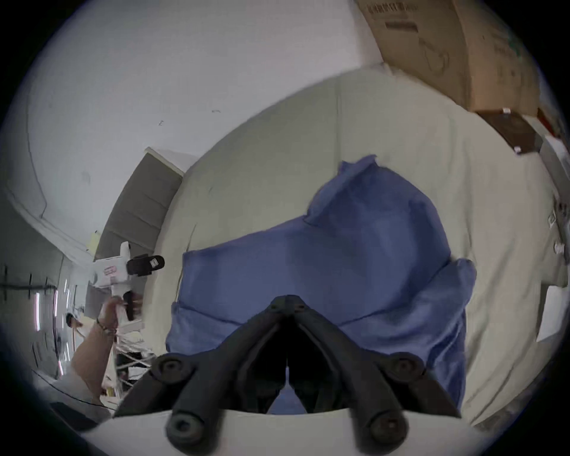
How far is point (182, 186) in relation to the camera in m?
0.968

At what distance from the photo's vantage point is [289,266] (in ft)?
0.887

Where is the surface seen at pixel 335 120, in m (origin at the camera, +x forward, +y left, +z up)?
(0.376, -0.133, 0.284)

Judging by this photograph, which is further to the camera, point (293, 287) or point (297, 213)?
point (297, 213)

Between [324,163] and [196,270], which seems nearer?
[324,163]

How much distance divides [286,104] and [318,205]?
60.7 cm

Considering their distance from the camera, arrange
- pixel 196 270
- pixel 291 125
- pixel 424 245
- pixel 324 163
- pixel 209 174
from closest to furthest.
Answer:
pixel 424 245, pixel 324 163, pixel 196 270, pixel 291 125, pixel 209 174

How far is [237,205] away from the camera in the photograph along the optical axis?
0.438 meters

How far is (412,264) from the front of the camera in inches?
6.68

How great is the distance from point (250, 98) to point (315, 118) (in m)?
0.536

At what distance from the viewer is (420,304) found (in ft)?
0.475

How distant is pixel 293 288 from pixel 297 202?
0.159 metres

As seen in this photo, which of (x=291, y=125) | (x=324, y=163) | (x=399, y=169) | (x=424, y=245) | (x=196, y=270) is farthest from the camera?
(x=291, y=125)

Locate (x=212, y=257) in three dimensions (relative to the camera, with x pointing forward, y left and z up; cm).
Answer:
(40.1, 18.5, -7.5)

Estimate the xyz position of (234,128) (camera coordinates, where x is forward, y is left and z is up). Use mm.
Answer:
(860, 296, 590)

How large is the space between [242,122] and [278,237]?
859mm

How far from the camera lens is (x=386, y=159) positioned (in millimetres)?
250

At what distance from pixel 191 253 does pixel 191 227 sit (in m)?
0.136

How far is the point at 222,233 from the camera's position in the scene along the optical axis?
42.1 cm

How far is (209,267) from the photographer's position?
39.4 centimetres

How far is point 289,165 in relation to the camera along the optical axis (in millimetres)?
389

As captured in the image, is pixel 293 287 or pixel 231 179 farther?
pixel 231 179

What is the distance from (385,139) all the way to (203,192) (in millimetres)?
661
